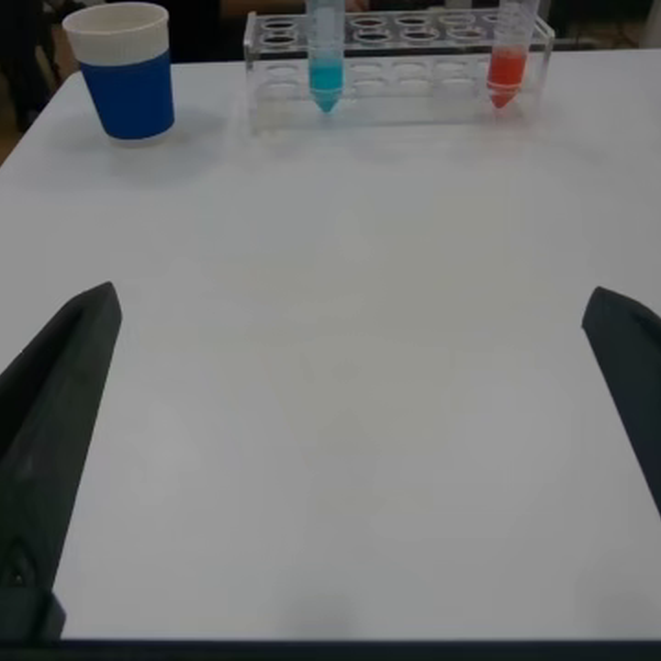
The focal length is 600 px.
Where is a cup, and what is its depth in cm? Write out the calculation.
Pixel: (118, 33)
Edge pixels: (82, 76), (168, 71)
Size in pixels = sqrt((168 - 82)**2 + (76 - 71)**2) = 86 px
Actual size ~ 6.4 cm
Depth = focal length * actual size / size in pixels = 600 * 6.4 / 86 = 44.7 cm
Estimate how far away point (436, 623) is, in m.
0.211
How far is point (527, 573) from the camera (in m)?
0.222
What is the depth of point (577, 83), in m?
0.555
